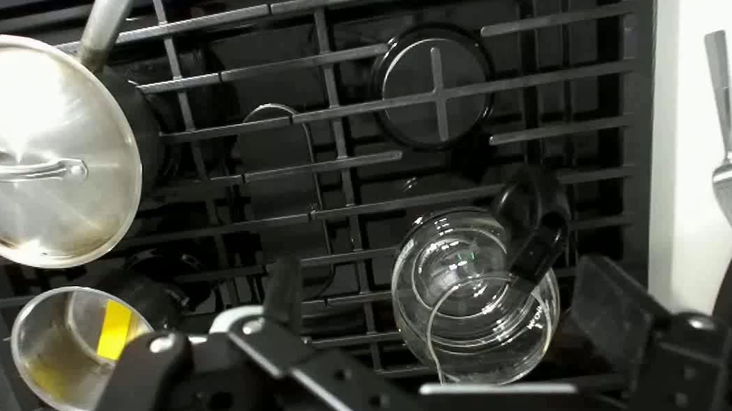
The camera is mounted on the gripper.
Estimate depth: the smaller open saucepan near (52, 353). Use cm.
54.4 centimeters
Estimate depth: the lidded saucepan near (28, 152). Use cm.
42.6 centimeters
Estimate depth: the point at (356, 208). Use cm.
52.9 centimeters
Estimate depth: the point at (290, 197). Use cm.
55.4 centimeters
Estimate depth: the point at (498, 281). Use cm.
45.7 centimeters
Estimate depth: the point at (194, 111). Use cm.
51.4 centimeters
